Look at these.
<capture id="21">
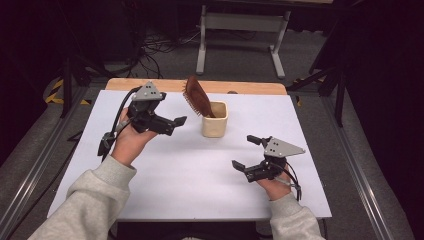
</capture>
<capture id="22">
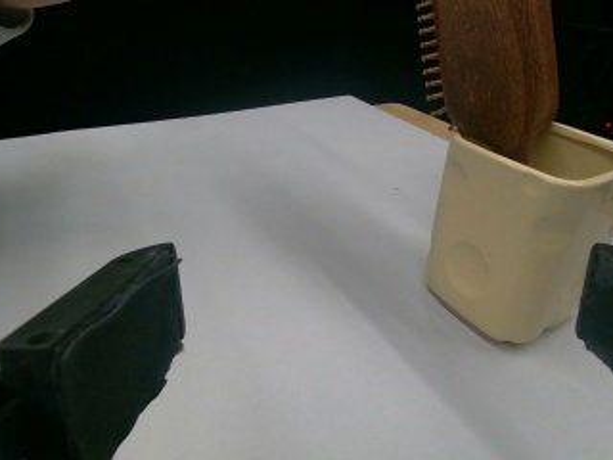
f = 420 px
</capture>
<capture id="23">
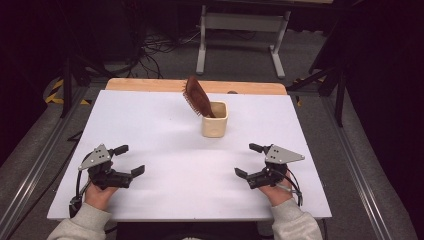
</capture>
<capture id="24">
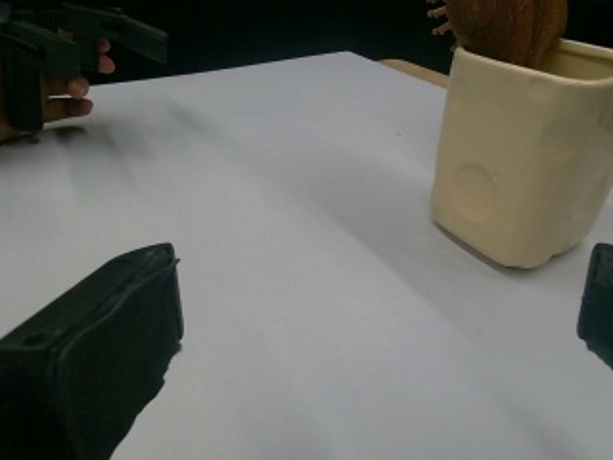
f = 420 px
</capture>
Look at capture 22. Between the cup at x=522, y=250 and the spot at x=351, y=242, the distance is 14.9cm.
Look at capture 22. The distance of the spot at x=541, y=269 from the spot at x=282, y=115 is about 44.6cm.
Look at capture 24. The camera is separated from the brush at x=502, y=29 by 20.2cm.
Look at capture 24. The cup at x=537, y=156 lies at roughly 18.5cm from the camera.
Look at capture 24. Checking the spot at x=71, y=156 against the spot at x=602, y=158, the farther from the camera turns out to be the spot at x=71, y=156.
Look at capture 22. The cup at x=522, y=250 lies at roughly 19.6cm from the camera.
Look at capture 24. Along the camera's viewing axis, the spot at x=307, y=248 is 25.7cm out.
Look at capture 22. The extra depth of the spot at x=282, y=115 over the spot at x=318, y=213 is 21.6cm.
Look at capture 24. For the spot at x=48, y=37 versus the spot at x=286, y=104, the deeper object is the spot at x=286, y=104.
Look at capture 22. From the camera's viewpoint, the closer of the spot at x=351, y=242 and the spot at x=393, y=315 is the spot at x=393, y=315.
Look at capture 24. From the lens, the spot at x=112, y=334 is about 6.7cm away.
